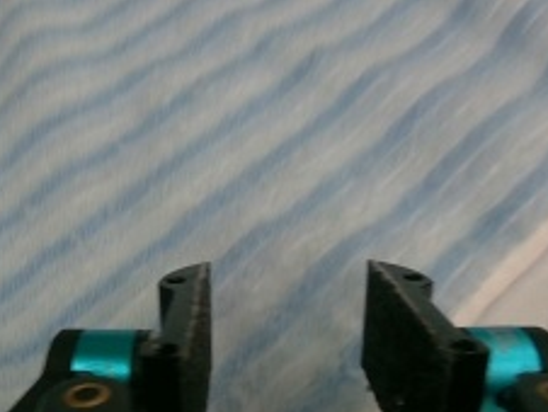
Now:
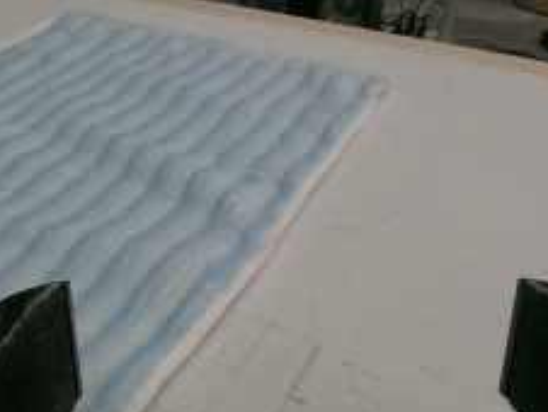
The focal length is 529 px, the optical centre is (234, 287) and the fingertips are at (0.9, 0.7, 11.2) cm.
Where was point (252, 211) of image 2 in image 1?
out of view
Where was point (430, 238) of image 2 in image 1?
out of view
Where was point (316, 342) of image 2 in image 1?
out of view
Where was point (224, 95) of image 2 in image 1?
out of view
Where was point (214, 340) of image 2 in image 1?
out of view
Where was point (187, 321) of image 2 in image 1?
[528, 220]
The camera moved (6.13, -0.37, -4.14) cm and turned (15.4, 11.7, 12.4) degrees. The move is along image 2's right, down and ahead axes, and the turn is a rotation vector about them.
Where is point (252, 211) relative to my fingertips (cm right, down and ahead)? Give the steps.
In image 1: out of view, so can't triangulate
Depth ≈ 23.9 cm
Right of the camera = (x - centre x) × depth / focal length = (252 - 234) × 23.9 / 529 = 0.8 cm
Down from the camera = (y - centre y) × depth / focal length = (211 - 287) × 23.9 / 529 = -3.4 cm
From the fingertips = (right, down, depth) - fingertips = (0.8, -3.4, 23.9) - (0.9, 0.7, 11.2) = (-0.1, -4.1, 12.7) cm
Is that point where the fingertips would close? no
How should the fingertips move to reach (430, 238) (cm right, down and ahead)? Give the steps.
In image 1: out of view, so can't triangulate
Depth ≈ 22.3 cm
Right of the camera = (x - centre x) × depth / focal length = (430 - 234) × 22.3 / 529 = 8.3 cm
Down from the camera = (y - centre y) × depth / focal length = (238 - 287) × 22.3 / 529 = -2.1 cm
From the fingertips = (right, down, depth) - fingertips = (8.3, -2.1, 22.3) - (0.9, 0.7, 11.2) = (7.4, -2.8, 11.1) cm
Is that point where the fingertips would close? no
